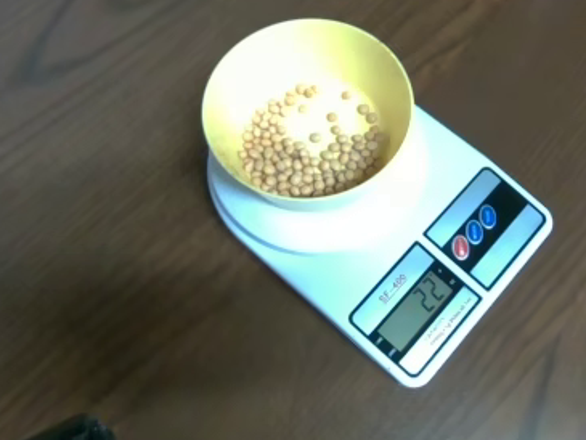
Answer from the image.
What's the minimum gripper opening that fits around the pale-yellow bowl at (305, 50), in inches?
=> 4.7 in
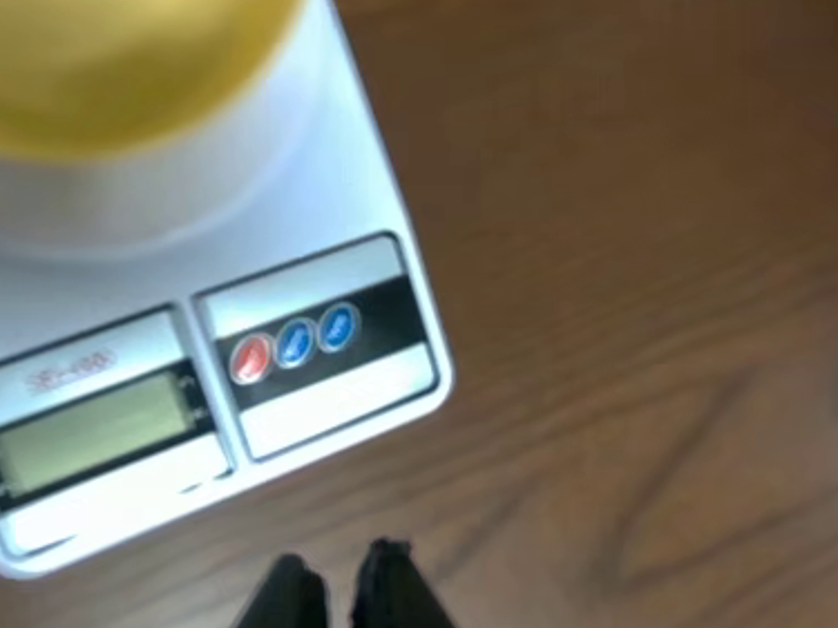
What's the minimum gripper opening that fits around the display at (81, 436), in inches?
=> 0.7 in
